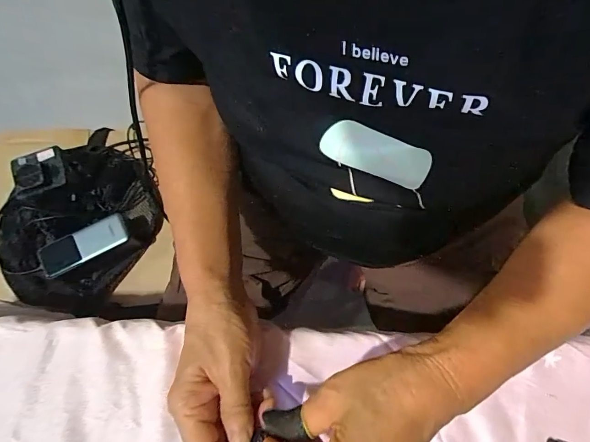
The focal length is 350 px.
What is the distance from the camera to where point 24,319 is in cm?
34.1

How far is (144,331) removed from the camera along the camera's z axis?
0.33m

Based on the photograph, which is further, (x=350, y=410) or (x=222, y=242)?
(x=222, y=242)

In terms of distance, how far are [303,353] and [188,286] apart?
117 mm

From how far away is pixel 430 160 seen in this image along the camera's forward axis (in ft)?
0.75

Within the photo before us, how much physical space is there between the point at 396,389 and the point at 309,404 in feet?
0.20

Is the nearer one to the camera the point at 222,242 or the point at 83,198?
the point at 222,242

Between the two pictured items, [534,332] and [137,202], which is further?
[137,202]

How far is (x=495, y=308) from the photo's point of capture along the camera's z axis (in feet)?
0.78

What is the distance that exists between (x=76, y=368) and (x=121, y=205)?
336 millimetres

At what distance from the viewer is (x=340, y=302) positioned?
0.81 metres

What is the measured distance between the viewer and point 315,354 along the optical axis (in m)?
0.32

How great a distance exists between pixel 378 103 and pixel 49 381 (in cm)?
35.6

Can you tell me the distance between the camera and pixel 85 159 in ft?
1.96

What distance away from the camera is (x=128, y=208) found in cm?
60.6

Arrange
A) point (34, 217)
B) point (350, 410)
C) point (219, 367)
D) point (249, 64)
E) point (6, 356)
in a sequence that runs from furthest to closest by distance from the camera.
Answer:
point (34, 217), point (6, 356), point (249, 64), point (219, 367), point (350, 410)

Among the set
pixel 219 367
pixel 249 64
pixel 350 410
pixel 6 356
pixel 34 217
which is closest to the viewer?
pixel 350 410

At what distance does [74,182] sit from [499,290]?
24.23 inches

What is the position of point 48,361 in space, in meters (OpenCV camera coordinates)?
(-0.216, 0.124, 0.327)

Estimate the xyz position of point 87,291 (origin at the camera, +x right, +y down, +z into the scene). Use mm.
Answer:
(-316, 109, 565)

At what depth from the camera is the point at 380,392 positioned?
20.9cm

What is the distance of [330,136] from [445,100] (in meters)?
0.08

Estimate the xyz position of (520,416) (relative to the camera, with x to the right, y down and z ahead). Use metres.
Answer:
(0.200, 0.173, 0.297)
